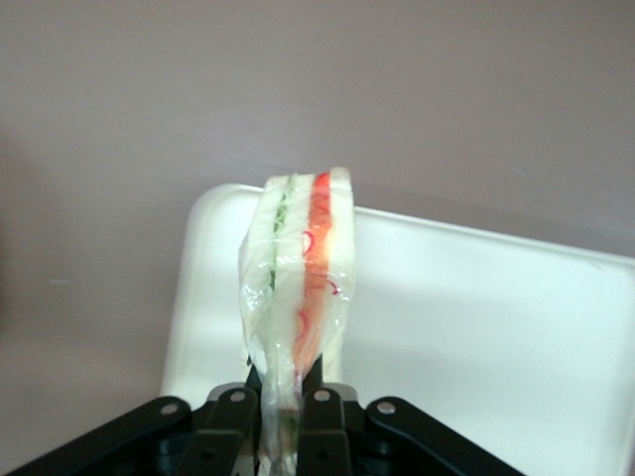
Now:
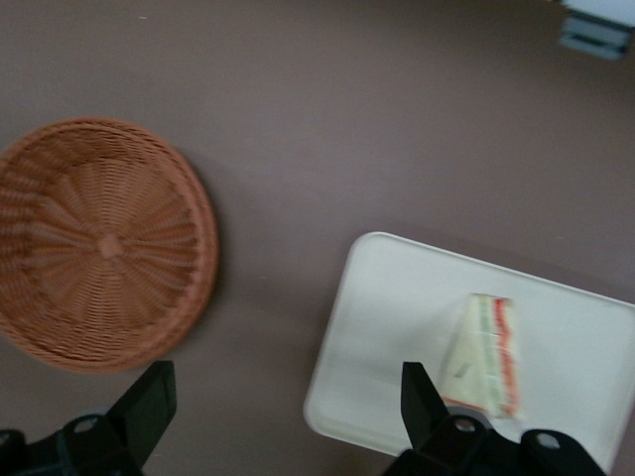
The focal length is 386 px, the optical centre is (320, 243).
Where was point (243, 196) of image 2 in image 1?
[4, 150]
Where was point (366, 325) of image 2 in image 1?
[237, 338]
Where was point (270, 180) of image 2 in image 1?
[48, 119]
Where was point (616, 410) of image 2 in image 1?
[619, 413]
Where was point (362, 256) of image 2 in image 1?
[216, 228]
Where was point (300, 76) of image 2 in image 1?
out of view
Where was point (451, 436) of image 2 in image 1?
on the gripper
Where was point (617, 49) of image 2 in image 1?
out of view
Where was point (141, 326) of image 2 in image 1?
out of view
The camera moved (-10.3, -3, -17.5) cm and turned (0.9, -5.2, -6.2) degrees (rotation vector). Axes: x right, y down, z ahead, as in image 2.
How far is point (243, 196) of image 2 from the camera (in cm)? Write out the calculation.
Same point in image 1: (4, 150)
Lens distortion: small
With the camera's turn undone = (4, 150) rotated by (-0.9, 5.2, 6.2) degrees = (70, 133)
Shift in x = 70 − 243 = -173 px
Pixels from centre = 70 − 320 = -250 px
Depth = (focal length × move right − pixels from centre × move ahead) ÷ shift = (386 × (-10.3) − (-250) × (-17.5)) ÷ (-173) = (-3975.8 − 4375) ÷ (-173) = -8350.8 ÷ (-173) = 48.3 cm
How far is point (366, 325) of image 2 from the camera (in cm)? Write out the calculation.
Same point in image 1: (237, 338)
Lens distortion: small
With the camera's turn undone = (237, 338) rotated by (-0.9, 5.2, 6.2) degrees = (263, 335)
Shift in x = 263 − 366 = -103 px
Pixels from centre = 263 − 320 = -57 px
Depth = (focal length × move right − pixels from centre × move ahead) ÷ shift = (386 × (-10.3) − (-57) × (-17.5)) ÷ (-103) = (-3975.8 − 997.5) ÷ (-103) = -4973.3 ÷ (-103) = 48.3 cm
